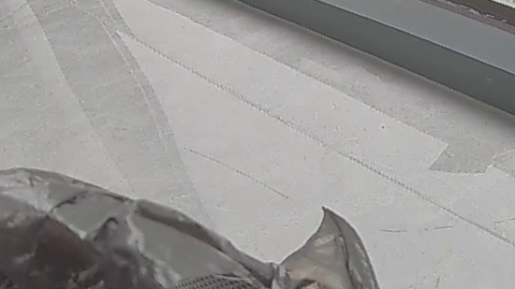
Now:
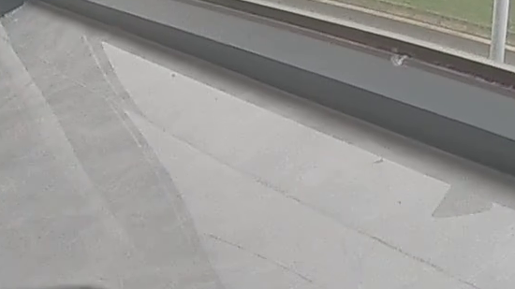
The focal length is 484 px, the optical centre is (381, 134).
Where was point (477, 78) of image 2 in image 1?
[471, 10]
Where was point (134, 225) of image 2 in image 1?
[116, 140]
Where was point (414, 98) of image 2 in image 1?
[404, 25]
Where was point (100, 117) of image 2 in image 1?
[92, 37]
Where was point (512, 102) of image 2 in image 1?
[504, 35]
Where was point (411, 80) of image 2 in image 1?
[403, 9]
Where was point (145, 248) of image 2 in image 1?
[126, 161]
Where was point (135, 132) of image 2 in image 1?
[125, 52]
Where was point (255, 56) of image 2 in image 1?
out of view
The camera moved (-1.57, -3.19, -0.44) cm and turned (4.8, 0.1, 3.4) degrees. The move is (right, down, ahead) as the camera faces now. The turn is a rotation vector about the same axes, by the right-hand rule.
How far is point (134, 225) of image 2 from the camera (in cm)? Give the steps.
In image 1: (116, 140)
Lens distortion: too large to triangulate
Estimated depth ~ 44.4 cm
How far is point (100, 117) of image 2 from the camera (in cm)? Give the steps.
In image 1: (92, 37)
Lens distortion: too large to triangulate
Estimated depth ~ 56.1 cm
